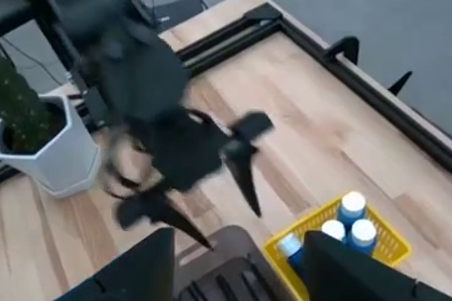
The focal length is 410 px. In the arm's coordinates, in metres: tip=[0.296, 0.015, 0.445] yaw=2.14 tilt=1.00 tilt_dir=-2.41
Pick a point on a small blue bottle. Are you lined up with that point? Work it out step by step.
Small blue bottle: pixel (349, 212)
Spot straight below the gripper: below the image
Offset right in the image ≈ 0.088 m
Offset up in the image ≈ 0.205 m
Image right, in the arm's axes = (cos(yaw), sin(yaw)) = (cos(2.14), sin(2.14)) = (-0.539, 0.842)
Image up, in the arm's axes = (-sin(yaw), cos(yaw)) = (-0.842, -0.539)
Move = offset right · image right + offset up · image up = 0.088 · (-0.539, 0.842) + 0.205 · (-0.842, -0.539) = (-0.220, -0.036) m
Target = tip + move = (0.296, 0.015) + (-0.220, -0.036) = (0.076, -0.021) m
Distance to move = √((-0.220)² + (-0.036)²) = 0.223 m
Lined up (within 0.02 m)? 0.223 ≥ 0.02, so no
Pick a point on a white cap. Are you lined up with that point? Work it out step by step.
White cap: pixel (364, 231)
Spot straight below the gripper: below the image
Offset right in the image ≈ 0.100 m
Offset up in the image ≈ 0.176 m
Image right, in the arm's axes = (cos(yaw), sin(yaw)) = (cos(2.14), sin(2.14)) = (-0.539, 0.842)
Image up, in the arm's axes = (-sin(yaw), cos(yaw)) = (-0.842, -0.539)
Move = offset right · image right + offset up · image up = 0.100 · (-0.539, 0.842) + 0.176 · (-0.842, -0.539) = (-0.202, -0.011) m
Target = tip + move = (0.296, 0.015) + (-0.202, -0.011) = (0.094, 0.004) m
Distance to move = √((-0.202)² + (-0.011)²) = 0.202 m
Lined up (within 0.02 m)? 0.202 ≥ 0.02, so no
